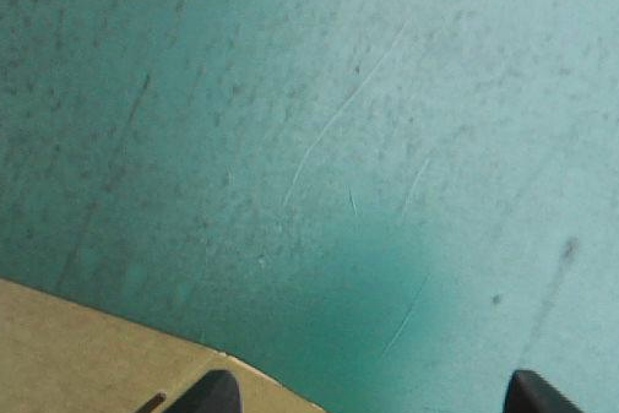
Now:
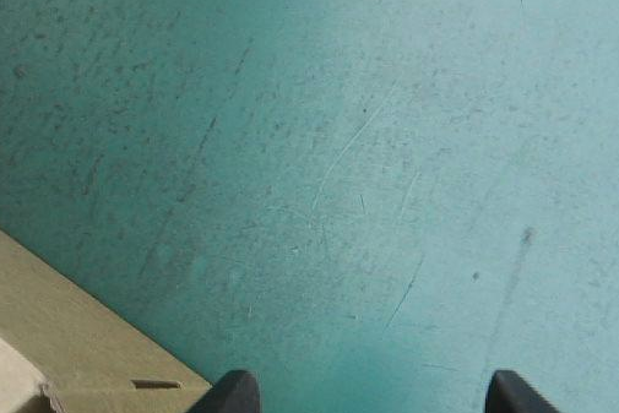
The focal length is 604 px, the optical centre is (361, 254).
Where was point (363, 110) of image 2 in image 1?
[355, 67]
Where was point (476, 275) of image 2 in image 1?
[497, 298]
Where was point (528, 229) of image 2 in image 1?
[572, 241]
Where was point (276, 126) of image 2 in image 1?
[234, 88]
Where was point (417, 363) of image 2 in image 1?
[415, 408]
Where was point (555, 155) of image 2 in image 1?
[617, 137]
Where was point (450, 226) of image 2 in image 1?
[467, 233]
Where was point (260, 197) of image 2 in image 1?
[214, 188]
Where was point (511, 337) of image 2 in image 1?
hidden
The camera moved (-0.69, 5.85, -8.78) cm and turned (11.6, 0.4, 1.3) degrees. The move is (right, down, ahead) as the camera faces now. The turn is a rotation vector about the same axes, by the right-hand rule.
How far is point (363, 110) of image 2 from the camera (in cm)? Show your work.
Match in image 1: (355, 67)
Lens distortion: small
With the camera's turn undone = (355, 67) rotated by (-11.6, -0.4, -1.3) degrees = (348, 195)
Shift in y = 195 - 110 = 85 px
Pixels from centre = 195 - 254 = -59 px
Depth = (focal length * move down - pixels from centre * move ahead) / shift = (604 * 5.85 - (-59) * (-8.78)) / 85 = (3533.4 - 518.02) / 85 = 3015.38 / 85 = 35.5 cm
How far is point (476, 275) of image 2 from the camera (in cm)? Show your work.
Match in image 1: (497, 298)
Lens distortion: small
With the camera's turn undone = (497, 298) rotated by (-11.6, -0.4, -1.3) degrees = (500, 421)
Shift in y = 421 - 275 = 146 px
Pixels from centre = 421 - 254 = 167 px
Depth = (focal length * move down - pixels from centre * move ahead) / shift = (604 * 5.85 - 167 * (-8.78)) / 146 = (3533.4 - (-1466.26)) / 146 = 4999.66 / 146 = 34.2 cm
